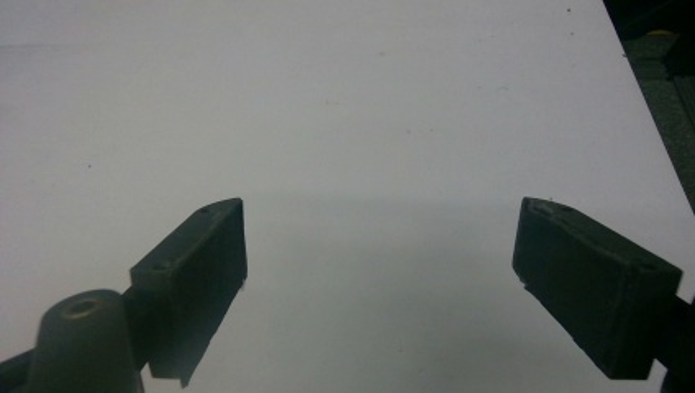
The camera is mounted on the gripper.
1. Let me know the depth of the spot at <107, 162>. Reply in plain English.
Somewhere near 8.2 inches.
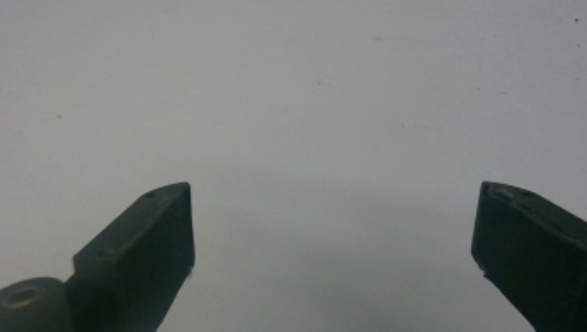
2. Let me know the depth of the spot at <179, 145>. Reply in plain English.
Somewhere near 7.5 inches.
